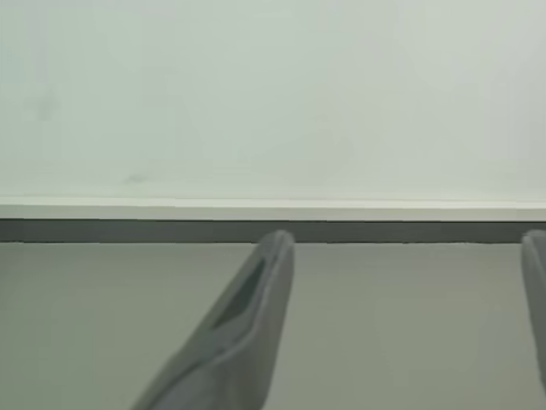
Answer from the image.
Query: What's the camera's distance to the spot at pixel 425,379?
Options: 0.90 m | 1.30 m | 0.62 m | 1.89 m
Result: 0.62 m
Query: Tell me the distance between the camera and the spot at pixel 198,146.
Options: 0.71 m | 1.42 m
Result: 0.71 m
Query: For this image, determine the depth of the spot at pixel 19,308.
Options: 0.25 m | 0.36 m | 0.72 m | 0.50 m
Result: 0.72 m
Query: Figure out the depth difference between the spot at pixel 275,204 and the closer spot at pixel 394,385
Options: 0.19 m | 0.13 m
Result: 0.13 m
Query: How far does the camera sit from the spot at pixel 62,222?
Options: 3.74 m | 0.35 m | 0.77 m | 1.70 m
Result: 0.77 m
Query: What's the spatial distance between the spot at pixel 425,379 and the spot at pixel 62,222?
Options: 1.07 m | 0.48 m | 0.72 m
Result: 0.48 m
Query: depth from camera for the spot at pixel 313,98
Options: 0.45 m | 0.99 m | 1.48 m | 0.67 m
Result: 0.67 m
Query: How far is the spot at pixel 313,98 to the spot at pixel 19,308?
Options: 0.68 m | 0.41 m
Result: 0.41 m
